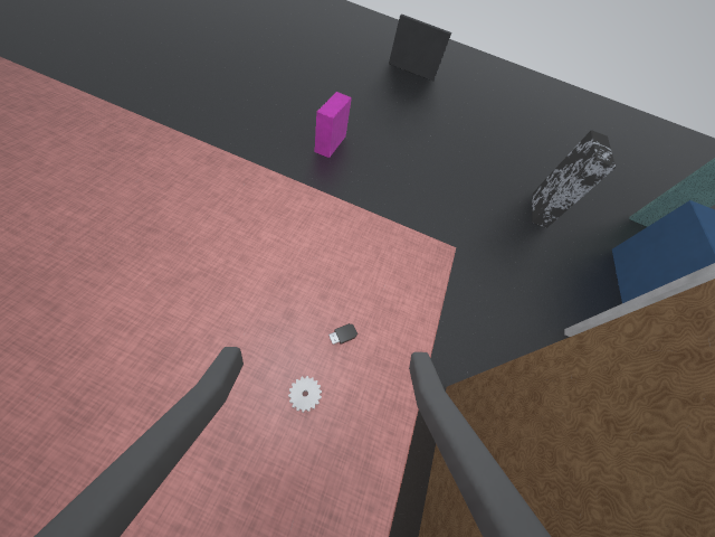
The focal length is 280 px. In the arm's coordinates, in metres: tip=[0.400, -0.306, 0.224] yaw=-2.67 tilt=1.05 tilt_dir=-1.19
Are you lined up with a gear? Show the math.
Gear: at (310, 398)
Spot straight below the gripper: (307, 418)
Error right in the image ≈ 0.001 m
Error up in the image ≈ 0.022 m
Image right, in the arm's axes = (cos(yaw), sin(yaw)) = (cos(-2.67), sin(-2.67)) = (-0.891, -0.454)
Image up, in the arm's axes = (-sin(yaw), cos(yaw)) = (0.454, -0.891)
Move = error right × image right + error up × image up = 0.001 × (-0.891, -0.454) + 0.022 × (0.454, -0.891) = (0.009, -0.020) m
Target = tip + move = (0.400, -0.306) + (0.009, -0.020) = (0.409, -0.326) m
Distance to move = √(0.009² + (-0.020)²) = 0.022 m
Lined up (within 0.02 m)? 0.022 ≥ 0.02, so no
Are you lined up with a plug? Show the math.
Plug: at (343, 333)
Spot straight below the gripper: (307, 418)
Error right in the image ≈ 0.042 m
Error up in the image ≈ 0.113 m
Image right, in the arm's axes = (cos(yaw), sin(yaw)) = (cos(-2.67), sin(-2.67)) = (-0.891, -0.454)
Image up, in the arm's axes = (-sin(yaw), cos(yaw)) = (0.454, -0.891)
Move = error right × image right + error up × image up = 0.042 × (-0.891, -0.454) + 0.113 × (0.454, -0.891) = (0.014, -0.120) m
Target = tip + move = (0.400, -0.306) + (0.014, -0.120) = (0.414, -0.426) m
Distance to move = √(0.014² + (-0.120)²) = 0.121 m
Lined up (within 0.02 m)? 0.121 ≥ 0.02, so no
